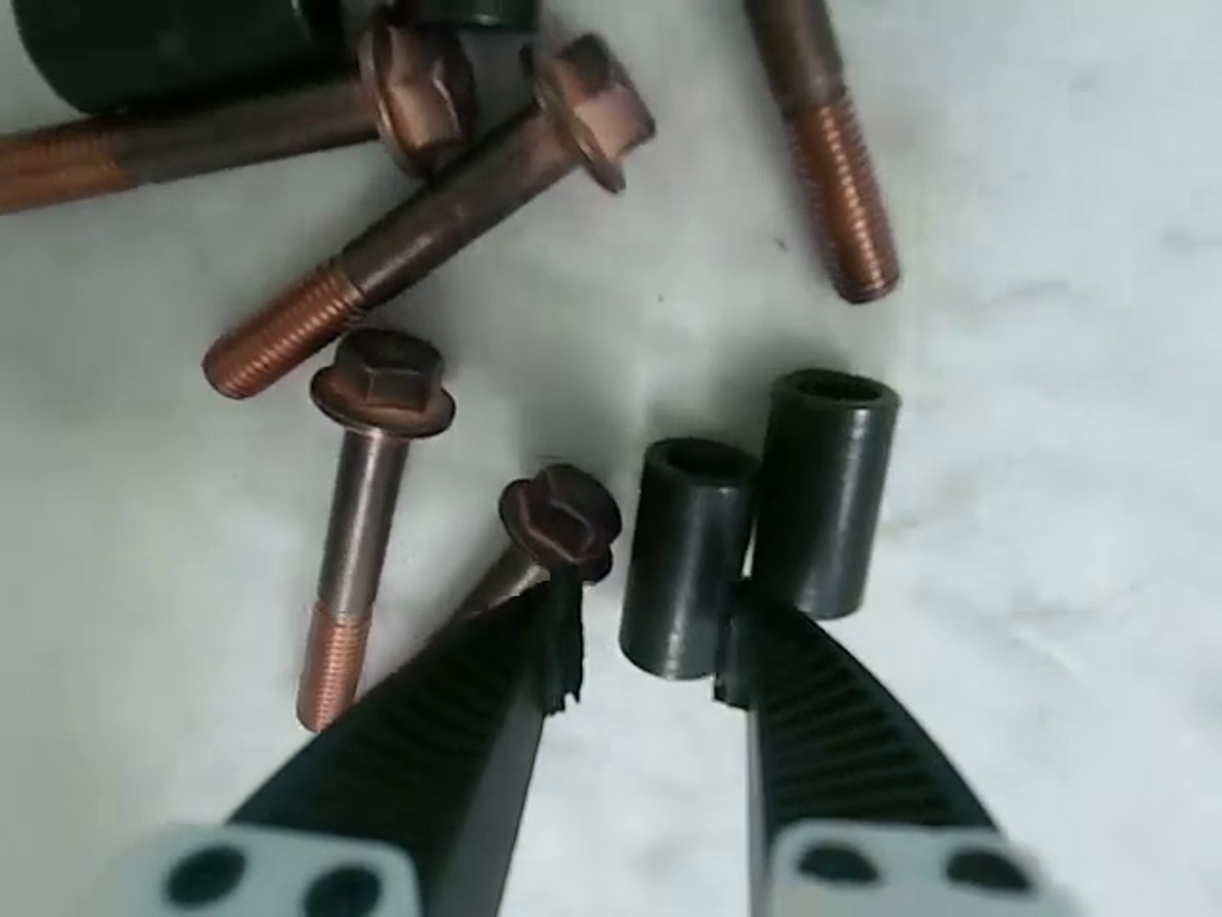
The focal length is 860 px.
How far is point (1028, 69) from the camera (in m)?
0.113
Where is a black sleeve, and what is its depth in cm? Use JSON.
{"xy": [155, 48], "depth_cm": 10.4}
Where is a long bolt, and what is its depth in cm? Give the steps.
Location: (189, 144)
Endpoints: (75, 122), (472, 86)
Size in the image = sqrt((472 - 75)^2 + (122 - 86)^2) = 399 px
Actual size ≈ 5.4 cm
Depth = focal length * actual size / size in the image = 860 * 5.4 / 399 = 11.6 cm
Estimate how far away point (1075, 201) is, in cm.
11.9
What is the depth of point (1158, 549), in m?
0.141
